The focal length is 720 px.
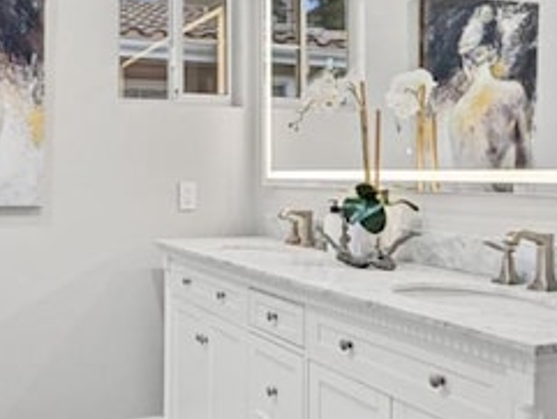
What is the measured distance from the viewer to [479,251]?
7.38 ft

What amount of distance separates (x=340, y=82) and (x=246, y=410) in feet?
4.34

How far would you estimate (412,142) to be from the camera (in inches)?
100

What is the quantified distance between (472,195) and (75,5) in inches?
72.7

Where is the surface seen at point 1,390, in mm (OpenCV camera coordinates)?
(-1174, 763, 2918)

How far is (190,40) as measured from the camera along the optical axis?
3.40 meters

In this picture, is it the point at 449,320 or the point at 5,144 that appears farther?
the point at 5,144

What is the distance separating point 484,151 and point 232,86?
154 centimetres

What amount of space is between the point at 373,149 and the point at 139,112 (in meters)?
1.10

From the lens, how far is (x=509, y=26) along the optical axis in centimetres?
216

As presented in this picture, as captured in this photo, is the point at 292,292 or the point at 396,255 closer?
the point at 292,292

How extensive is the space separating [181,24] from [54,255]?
4.08 feet

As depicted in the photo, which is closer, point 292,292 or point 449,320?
point 449,320

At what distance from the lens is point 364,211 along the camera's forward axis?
237 centimetres

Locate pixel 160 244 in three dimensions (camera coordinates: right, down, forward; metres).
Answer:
(-0.51, 0.15, 3.00)

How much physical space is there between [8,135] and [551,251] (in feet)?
6.75

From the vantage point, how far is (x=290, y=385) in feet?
6.97

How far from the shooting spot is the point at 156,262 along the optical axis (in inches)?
129

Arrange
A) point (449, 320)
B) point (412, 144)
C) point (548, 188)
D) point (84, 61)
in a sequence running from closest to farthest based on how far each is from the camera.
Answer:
point (449, 320)
point (548, 188)
point (412, 144)
point (84, 61)

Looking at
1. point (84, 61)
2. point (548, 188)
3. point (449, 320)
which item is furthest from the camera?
point (84, 61)

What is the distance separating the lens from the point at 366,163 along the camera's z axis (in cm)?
268

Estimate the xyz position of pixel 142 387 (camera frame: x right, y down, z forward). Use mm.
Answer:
(-630, 811, 3248)

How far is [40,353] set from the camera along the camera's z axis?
3.00m
